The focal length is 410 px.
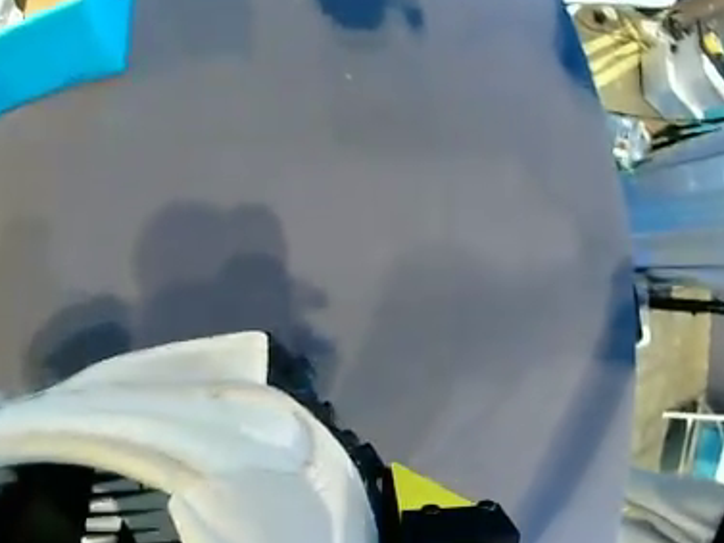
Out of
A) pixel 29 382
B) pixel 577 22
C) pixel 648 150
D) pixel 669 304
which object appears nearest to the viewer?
pixel 29 382

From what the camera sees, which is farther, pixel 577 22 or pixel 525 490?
pixel 577 22

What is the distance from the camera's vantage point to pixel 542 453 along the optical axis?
464 mm

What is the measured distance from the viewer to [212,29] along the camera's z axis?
1.244 feet

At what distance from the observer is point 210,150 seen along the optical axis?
0.377 m

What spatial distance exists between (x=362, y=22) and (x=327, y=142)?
0.172m

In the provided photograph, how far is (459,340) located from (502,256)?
0.111 meters

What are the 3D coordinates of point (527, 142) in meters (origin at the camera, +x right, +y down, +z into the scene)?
(0.208, -0.167, 0.470)

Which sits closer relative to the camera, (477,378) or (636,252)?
(477,378)

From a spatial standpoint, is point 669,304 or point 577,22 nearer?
point 669,304

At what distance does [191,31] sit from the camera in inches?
14.70

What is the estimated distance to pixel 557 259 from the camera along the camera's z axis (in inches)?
18.68

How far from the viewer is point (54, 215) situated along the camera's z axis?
1.089 ft

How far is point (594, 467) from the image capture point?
48.9 cm

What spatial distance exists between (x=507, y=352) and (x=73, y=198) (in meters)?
0.512

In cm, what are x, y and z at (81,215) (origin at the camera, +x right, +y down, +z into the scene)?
(-28.4, -6.4, 34.1)

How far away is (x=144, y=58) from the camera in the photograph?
36.0 centimetres

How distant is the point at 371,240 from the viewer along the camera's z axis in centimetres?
41.5

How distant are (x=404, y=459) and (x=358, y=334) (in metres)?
0.153

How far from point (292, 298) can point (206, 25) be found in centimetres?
32.9

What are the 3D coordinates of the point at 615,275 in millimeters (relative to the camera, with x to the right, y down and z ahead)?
(363, -2, 502)

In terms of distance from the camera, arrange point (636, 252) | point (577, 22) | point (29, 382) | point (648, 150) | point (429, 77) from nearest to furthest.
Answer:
point (29, 382), point (429, 77), point (636, 252), point (648, 150), point (577, 22)

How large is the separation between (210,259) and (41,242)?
0.195 metres
